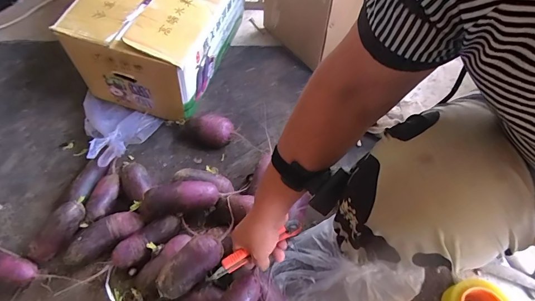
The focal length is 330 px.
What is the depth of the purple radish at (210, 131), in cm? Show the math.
Edge pixels: (186, 128), (234, 128)
Physical span ≈ 12.7 cm
Apparent span = 234 - 186 = 48 px
Depth = focal length × physical span / apparent span = 330 × 12.7 / 48 = 87.3 cm
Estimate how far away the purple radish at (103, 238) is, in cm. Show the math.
Edge pixels: (64, 263), (136, 213)
Physical span ≈ 18.5 cm
Apparent span = √((136 - 64)² + (263 - 213)²) = 88 px
Depth = focal length × physical span / apparent span = 330 × 18.5 / 88 = 69.4 cm
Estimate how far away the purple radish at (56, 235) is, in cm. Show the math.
Edge pixels: (79, 201), (35, 260)
Physical span ≈ 14.9 cm
Apparent span = √((79 - 35)² + (260 - 201)²) = 74 px
Depth = focal length × physical span / apparent span = 330 × 14.9 / 74 = 66.4 cm
